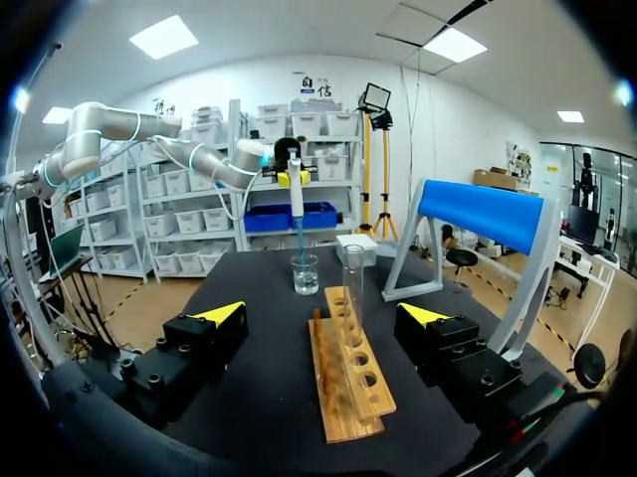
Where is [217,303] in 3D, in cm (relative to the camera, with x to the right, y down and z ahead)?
(-25.0, 16.8, 43.3)

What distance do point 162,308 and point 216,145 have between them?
5.274 feet

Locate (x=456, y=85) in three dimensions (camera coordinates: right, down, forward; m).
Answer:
(2.110, -2.327, 2.197)

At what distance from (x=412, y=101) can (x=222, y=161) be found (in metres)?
2.68

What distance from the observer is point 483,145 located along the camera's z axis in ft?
8.21

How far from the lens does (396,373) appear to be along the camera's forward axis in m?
0.25

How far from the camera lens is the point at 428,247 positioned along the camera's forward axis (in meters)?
2.63

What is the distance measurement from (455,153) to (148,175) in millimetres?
4182

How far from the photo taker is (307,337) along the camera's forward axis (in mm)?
345

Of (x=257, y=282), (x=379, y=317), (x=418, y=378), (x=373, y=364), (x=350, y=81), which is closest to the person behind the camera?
(x=373, y=364)

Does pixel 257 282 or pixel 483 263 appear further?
pixel 483 263

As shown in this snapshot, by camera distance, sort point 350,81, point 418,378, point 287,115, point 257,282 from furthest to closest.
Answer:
1. point 350,81
2. point 287,115
3. point 257,282
4. point 418,378

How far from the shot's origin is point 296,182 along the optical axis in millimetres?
416

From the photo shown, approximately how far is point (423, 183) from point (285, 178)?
0.28 meters

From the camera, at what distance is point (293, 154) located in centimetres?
40.5

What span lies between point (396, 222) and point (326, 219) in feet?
3.80

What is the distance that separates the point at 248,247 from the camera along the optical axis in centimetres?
195.9

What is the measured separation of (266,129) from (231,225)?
3.322 ft

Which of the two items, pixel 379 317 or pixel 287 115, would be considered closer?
pixel 379 317

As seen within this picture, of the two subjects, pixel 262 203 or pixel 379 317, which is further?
pixel 262 203

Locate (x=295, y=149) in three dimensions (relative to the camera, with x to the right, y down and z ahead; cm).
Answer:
(-5.7, -17.2, 40.7)

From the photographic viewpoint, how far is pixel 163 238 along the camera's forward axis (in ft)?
5.75

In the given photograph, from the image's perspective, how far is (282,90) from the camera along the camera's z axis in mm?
2014
